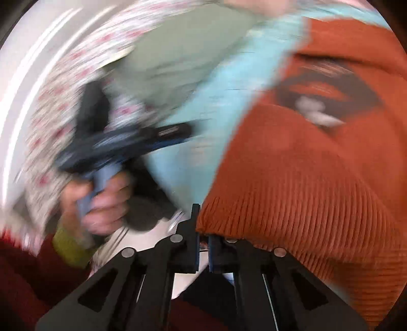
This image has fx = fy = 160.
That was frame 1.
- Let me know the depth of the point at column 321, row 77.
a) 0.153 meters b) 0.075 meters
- a
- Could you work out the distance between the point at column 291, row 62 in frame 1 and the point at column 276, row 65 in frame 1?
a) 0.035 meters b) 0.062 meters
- b
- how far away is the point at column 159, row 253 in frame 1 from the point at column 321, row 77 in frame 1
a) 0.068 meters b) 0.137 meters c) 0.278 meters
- c
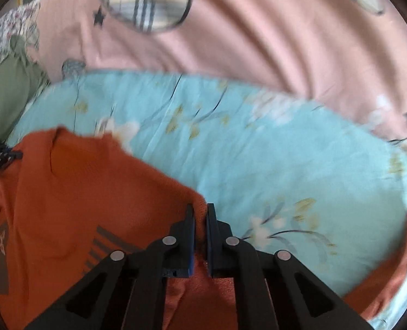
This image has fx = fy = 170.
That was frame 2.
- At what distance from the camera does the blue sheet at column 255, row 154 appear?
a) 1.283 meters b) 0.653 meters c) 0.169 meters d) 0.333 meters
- c
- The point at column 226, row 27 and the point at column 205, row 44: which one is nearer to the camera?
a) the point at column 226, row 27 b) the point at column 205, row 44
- a
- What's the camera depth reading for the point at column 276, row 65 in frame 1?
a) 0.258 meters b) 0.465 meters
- a
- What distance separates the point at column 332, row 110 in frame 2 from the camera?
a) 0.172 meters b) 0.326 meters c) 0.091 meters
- a
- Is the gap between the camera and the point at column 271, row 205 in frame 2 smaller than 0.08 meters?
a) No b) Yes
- a
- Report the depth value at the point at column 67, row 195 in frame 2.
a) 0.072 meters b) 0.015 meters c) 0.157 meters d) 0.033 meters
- c
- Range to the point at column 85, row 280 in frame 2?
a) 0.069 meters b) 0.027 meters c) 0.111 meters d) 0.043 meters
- d
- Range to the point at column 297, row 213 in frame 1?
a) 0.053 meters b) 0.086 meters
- b
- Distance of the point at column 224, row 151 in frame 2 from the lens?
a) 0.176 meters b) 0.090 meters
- a
